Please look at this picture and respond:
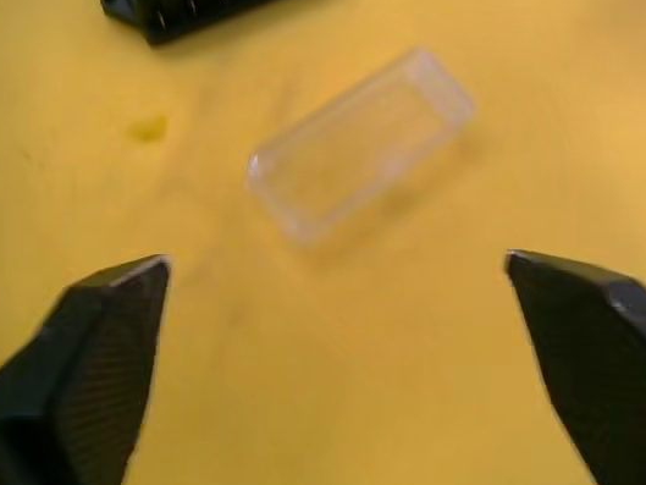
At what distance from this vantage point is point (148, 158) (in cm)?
18.1

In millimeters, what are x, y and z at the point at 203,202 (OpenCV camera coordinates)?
(-45, -15, 177)

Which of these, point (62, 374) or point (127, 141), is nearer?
point (62, 374)

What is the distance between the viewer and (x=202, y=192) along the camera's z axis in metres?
0.178

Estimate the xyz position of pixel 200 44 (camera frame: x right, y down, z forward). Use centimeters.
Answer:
(-5.2, -8.5, 19.8)

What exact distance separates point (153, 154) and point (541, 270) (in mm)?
146

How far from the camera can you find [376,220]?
0.586ft

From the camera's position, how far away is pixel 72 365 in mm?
59

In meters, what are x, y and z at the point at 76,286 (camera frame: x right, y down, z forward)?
(-0.039, 0.007, 0.073)

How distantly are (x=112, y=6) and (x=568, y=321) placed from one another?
0.201 metres

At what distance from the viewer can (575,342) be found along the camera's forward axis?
8.1 cm

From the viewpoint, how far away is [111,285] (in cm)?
7.3

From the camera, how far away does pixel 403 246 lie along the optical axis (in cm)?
17.5

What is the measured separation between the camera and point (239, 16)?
8.00 inches

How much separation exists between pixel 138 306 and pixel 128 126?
12.6cm

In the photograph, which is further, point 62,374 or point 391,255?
point 391,255

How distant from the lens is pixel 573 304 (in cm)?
8.1

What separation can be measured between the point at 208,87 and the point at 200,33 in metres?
0.028

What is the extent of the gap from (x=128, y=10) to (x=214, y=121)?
0.198ft

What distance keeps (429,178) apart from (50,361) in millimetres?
152
